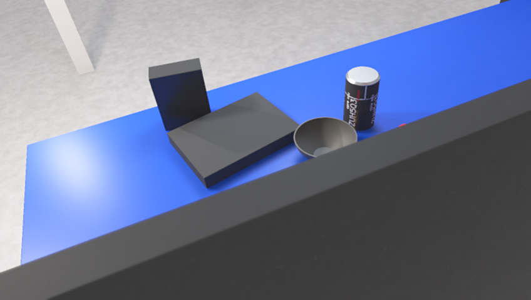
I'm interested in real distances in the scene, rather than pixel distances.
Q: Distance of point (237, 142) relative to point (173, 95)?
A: 0.18 metres
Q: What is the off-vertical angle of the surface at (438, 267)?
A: 0 degrees
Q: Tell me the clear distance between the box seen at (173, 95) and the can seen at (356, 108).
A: 0.29 metres
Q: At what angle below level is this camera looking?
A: 43 degrees
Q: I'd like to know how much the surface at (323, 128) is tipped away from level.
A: 56 degrees
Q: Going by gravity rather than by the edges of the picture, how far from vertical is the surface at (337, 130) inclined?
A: 35 degrees
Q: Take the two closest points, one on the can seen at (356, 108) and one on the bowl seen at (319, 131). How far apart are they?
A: 0.03 metres
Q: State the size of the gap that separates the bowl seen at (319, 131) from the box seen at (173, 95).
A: 0.21 metres
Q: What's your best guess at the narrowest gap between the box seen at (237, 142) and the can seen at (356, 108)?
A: 0.10 metres
